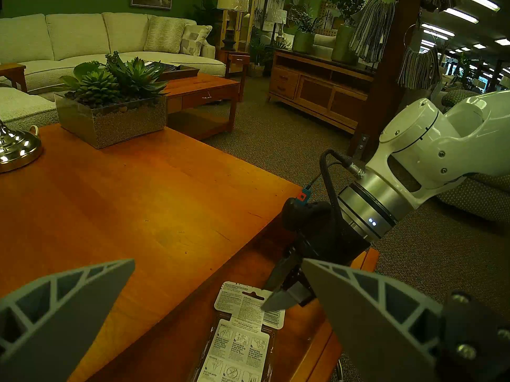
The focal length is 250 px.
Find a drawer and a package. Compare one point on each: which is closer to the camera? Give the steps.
Drawer: pixel (285, 88), depth: about 307.4 cm
Package: pixel (231, 374), depth: about 27.5 cm
Comparison: 27.5 < 307.4
Closer: package
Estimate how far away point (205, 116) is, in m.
2.376
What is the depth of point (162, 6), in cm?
321.6
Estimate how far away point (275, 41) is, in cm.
438.9
